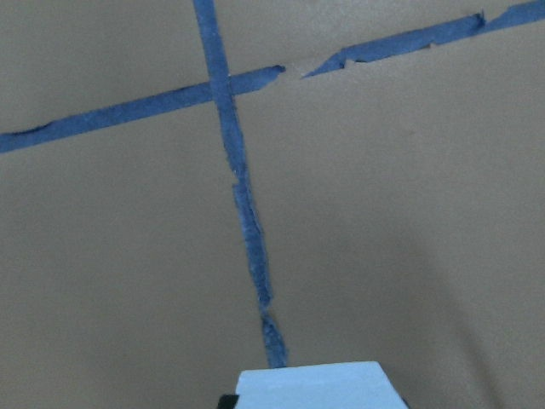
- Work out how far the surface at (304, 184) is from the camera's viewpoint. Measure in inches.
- 7.3 in
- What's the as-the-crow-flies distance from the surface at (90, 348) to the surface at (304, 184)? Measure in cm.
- 12.7 cm
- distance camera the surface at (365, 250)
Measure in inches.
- 7.0 in
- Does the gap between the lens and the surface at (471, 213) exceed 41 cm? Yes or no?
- no
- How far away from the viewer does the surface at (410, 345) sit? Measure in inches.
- 6.8 in
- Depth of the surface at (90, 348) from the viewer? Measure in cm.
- 18.5 cm
